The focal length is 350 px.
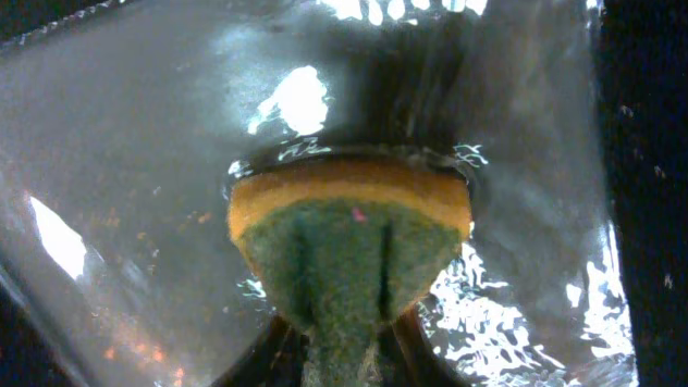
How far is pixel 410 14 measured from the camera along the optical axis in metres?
0.078

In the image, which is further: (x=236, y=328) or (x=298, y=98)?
(x=236, y=328)

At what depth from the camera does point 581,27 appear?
0.074 m

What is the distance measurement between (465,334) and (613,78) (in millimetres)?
75

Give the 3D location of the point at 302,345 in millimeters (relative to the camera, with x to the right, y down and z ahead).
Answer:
(-10, 35, 82)

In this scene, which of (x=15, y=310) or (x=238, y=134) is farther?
(x=15, y=310)

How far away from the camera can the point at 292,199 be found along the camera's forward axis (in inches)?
3.07

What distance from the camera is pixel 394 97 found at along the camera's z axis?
7.9cm

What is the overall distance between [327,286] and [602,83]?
0.074 meters

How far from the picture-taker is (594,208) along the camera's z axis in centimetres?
9.0

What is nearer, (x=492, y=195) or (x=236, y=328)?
(x=492, y=195)

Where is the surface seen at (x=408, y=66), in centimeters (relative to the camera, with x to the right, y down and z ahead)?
(1.4, -2.8, 7.7)

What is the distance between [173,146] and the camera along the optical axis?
92 mm

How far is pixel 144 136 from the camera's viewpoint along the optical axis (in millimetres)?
91

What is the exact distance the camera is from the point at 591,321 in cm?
10.3

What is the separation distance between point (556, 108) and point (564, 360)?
79 millimetres

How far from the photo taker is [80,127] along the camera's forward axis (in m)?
0.091

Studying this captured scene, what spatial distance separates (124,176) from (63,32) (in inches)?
1.46

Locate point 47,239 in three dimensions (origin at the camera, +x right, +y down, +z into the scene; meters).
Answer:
(-0.089, 0.014, 0.104)

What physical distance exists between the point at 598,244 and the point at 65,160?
0.145 metres

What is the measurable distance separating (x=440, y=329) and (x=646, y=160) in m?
0.066
